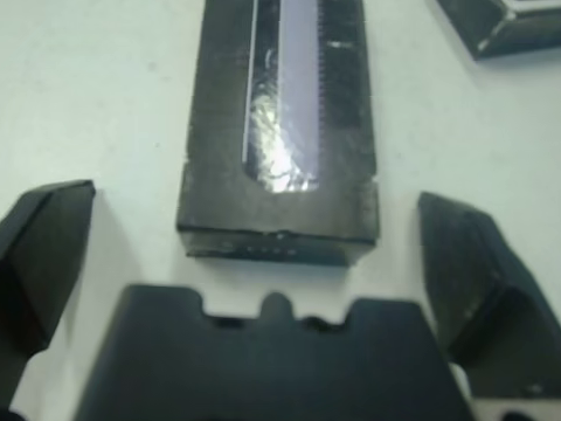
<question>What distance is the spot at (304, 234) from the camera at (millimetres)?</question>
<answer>92 millimeters from the camera.</answer>
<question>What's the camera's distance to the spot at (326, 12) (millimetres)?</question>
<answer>I'd estimate 122 millimeters.</answer>
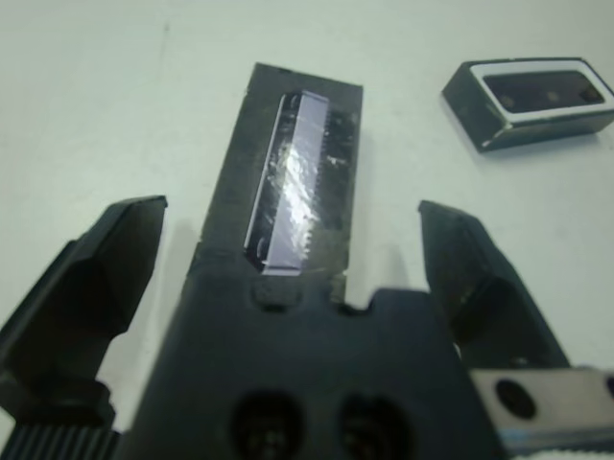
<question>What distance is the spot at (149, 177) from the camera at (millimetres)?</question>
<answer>133 millimeters from the camera.</answer>
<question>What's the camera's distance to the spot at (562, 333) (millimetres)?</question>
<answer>I'd estimate 124 millimeters.</answer>
